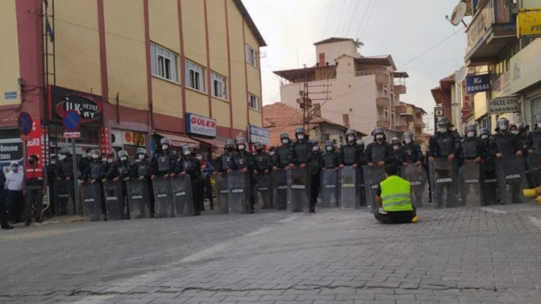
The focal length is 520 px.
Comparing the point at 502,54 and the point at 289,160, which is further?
the point at 502,54

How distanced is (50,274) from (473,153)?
10.4m

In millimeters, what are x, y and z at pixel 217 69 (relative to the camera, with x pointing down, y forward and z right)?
(-4857, 30312, -3078)

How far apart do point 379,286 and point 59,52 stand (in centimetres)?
1473

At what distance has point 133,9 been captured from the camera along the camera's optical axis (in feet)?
70.5

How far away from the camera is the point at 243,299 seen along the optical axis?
16.4ft

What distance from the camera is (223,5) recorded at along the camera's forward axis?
3169cm

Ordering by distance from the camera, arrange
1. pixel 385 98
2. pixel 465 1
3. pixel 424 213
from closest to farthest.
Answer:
pixel 424 213 < pixel 465 1 < pixel 385 98

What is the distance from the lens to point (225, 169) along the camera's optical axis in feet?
49.5

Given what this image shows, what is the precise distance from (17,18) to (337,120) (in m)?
55.8

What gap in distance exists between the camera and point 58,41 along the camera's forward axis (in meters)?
16.8

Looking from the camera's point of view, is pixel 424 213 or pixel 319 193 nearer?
pixel 424 213

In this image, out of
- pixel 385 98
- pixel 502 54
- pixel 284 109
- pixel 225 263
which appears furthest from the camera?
pixel 385 98

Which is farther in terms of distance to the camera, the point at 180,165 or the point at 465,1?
the point at 465,1

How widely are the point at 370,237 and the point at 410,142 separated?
729 cm

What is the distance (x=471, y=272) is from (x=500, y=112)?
59.2ft

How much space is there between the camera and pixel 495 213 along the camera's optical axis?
11.2 metres

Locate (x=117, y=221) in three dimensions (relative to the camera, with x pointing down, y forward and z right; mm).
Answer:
(1952, 14555, -4303)

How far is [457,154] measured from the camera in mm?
13117

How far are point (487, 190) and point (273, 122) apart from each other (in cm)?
3841

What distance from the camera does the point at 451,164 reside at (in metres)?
13.0

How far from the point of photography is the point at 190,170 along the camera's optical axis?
48.7 ft

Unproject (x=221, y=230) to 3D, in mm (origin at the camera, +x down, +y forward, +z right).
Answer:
(1615, 10617, -1000)
